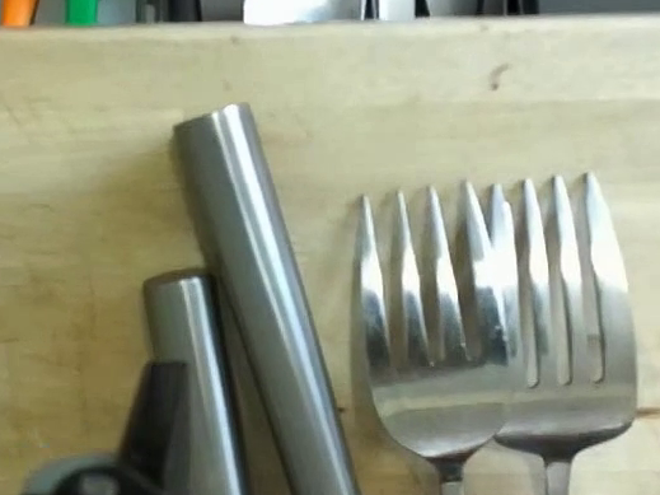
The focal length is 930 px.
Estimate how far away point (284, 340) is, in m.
0.259
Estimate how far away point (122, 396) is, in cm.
29.0
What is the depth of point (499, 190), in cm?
26.6
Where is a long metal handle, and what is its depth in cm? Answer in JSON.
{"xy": [228, 182], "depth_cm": 24.9}
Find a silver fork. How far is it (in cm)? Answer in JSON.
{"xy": [431, 348], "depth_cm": 26.8}
